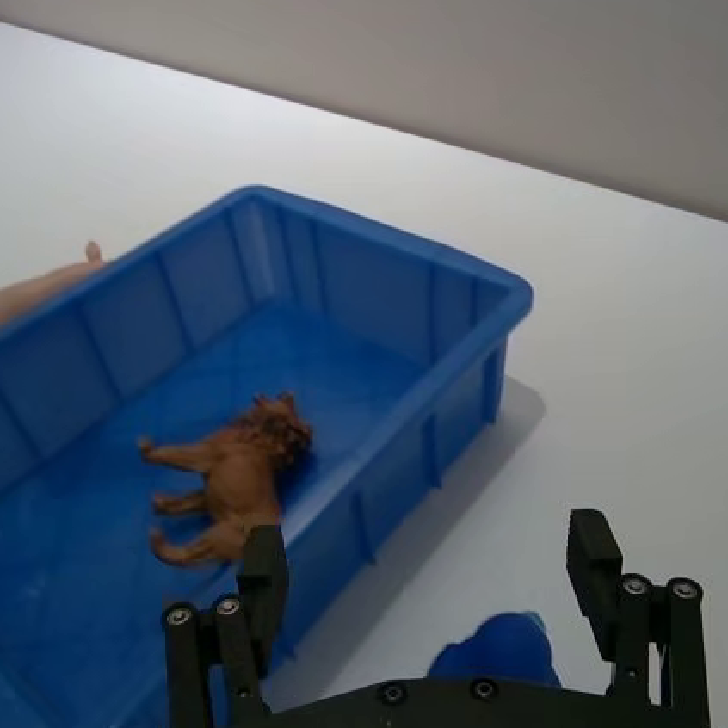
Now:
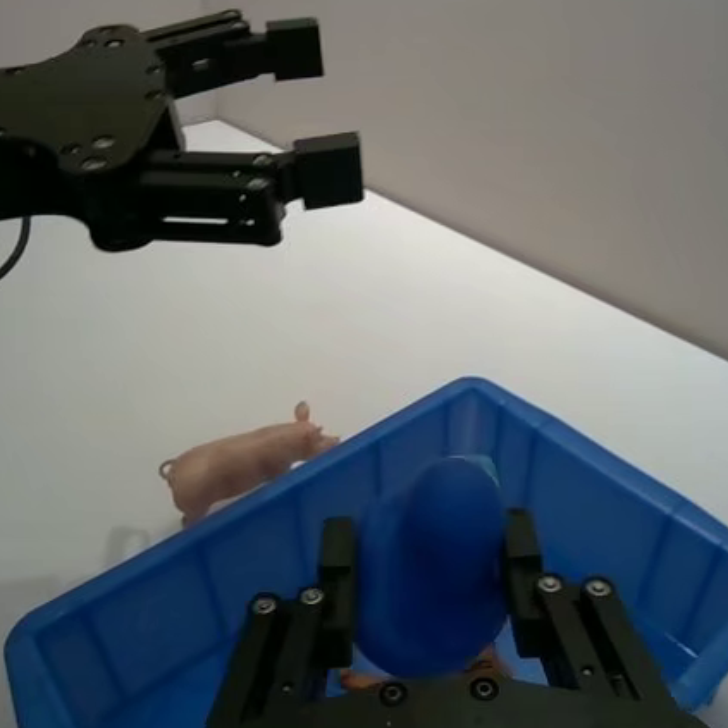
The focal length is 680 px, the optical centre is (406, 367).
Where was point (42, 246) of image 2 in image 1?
out of view
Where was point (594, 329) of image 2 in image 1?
[395, 154]
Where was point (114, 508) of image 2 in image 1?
out of view
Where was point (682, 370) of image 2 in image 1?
[477, 175]
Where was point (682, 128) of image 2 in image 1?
out of view
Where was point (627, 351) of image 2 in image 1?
[425, 167]
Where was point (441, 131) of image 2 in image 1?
out of view
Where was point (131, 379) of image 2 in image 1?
out of view
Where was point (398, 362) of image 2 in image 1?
hidden
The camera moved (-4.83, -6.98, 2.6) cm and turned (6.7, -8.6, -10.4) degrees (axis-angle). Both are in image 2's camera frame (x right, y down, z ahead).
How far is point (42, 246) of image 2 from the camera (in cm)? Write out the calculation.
In image 1: out of view, so can't triangulate
Estimated depth ≈ 64.8 cm
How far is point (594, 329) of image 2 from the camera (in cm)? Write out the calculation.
In image 1: (395, 154)
Lens distortion: small
Without the rotation = (395, 154) rotated by (-6.7, 8.6, 10.4) degrees = (527, 247)
Disparity in y = 247 − 329 = -82 px
Pixels from centre = 247 − 367 = -120 px
Depth = (focal length × move down − pixels from centre × move ahead) ÷ disparity = (680 × (-6.98) − (-120) × 2.6) ÷ (-82) = (-4746.4 − (-312)) ÷ (-82) = -4434.4 ÷ (-82) = 54.1 cm
